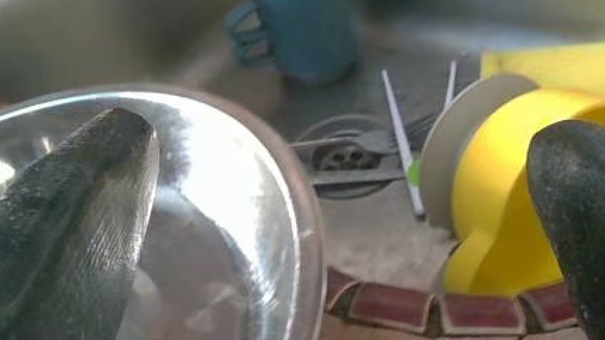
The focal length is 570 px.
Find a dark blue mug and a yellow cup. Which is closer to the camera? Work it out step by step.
Dark blue mug: pixel (298, 10), depth ~ 42.4 cm
Yellow cup: pixel (497, 178), depth ~ 25.5 cm
Compare the depths: 25.5 < 42.4
Answer: yellow cup
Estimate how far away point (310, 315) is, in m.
0.106
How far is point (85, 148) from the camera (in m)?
0.080
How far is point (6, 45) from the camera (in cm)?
37.6
